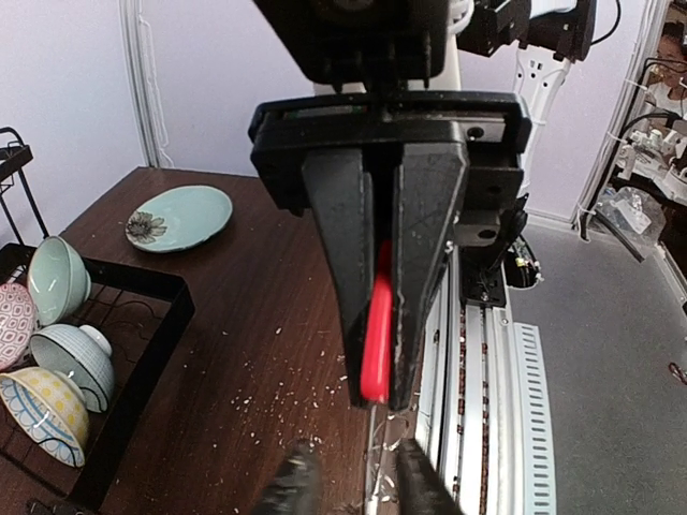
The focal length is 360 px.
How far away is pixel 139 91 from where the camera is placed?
0.670 meters

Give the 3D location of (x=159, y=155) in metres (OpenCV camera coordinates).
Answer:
(-0.492, -0.287, 0.793)

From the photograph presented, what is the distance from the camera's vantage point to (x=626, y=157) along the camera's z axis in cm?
87.7

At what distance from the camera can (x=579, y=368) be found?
0.410m

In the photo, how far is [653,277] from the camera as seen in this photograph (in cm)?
56.9

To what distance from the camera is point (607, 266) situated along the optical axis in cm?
58.1

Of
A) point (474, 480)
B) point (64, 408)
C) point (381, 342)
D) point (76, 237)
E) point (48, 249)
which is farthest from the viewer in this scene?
point (76, 237)

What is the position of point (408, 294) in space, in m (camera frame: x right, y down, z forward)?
(0.015, 0.007, 0.096)

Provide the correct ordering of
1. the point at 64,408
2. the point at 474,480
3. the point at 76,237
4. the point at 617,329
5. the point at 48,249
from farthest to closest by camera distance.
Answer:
1. the point at 76,237
2. the point at 617,329
3. the point at 48,249
4. the point at 474,480
5. the point at 64,408

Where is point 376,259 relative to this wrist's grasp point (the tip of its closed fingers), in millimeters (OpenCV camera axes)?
(5, -55, 9)

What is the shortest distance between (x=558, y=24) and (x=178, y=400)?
0.603 metres

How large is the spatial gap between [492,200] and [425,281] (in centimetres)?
5.9

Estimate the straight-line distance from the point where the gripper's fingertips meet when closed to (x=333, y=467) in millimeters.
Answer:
266

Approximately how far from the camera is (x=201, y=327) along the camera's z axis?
43.0 cm

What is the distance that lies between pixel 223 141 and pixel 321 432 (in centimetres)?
66.5

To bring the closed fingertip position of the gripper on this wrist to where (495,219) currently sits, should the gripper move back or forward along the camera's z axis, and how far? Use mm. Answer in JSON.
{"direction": "forward", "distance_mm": 46}

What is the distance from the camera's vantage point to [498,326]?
0.463 m

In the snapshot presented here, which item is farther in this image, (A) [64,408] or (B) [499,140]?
(A) [64,408]

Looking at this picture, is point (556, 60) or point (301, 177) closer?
point (301, 177)

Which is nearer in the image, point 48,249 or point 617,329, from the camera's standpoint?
point 48,249

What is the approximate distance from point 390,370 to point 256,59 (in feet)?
2.329

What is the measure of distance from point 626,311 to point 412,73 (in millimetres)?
626

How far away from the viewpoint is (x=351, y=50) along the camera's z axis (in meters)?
0.067

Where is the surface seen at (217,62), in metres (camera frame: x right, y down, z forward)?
(-0.282, -0.425, 0.627)

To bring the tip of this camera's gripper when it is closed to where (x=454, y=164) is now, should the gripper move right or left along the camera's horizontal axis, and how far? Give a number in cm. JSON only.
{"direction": "right", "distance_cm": 2.7}

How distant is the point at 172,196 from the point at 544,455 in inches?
28.34

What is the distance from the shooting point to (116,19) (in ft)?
1.750
